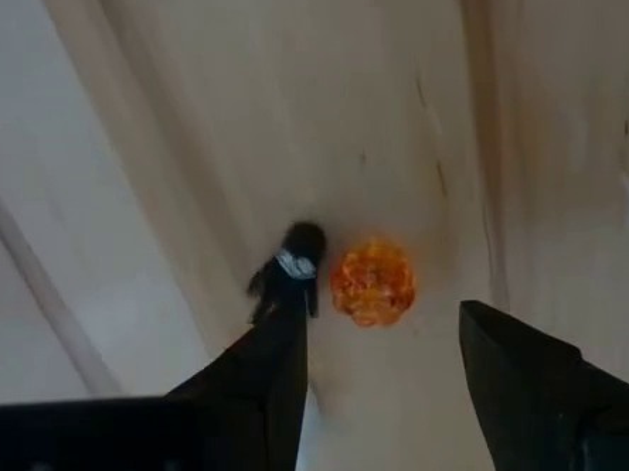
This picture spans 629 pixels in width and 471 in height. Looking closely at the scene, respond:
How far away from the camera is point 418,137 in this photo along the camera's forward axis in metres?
0.104

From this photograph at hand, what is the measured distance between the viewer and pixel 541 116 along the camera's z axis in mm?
96

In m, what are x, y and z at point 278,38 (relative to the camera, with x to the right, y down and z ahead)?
(-0.008, -0.043, 0.102)

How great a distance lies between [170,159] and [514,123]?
84 mm

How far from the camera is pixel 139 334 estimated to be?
15.3cm

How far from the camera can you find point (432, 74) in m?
0.098

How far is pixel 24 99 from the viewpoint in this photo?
0.124 meters

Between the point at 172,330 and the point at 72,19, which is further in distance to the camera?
the point at 172,330

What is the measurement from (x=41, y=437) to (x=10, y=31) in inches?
4.48

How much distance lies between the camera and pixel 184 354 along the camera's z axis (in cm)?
15.3

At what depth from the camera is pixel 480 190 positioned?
0.106 metres

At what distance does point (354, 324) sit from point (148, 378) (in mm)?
78

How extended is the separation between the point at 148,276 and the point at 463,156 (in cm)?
9.6

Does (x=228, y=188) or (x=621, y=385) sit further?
(x=228, y=188)

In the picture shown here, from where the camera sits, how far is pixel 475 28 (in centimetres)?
9.2

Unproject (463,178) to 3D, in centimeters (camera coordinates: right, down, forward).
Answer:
(3.5, -1.3, 10.6)

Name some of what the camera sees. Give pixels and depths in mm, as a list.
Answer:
- orange trinket [373, 280]: 116 mm

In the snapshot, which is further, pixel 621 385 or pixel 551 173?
pixel 551 173
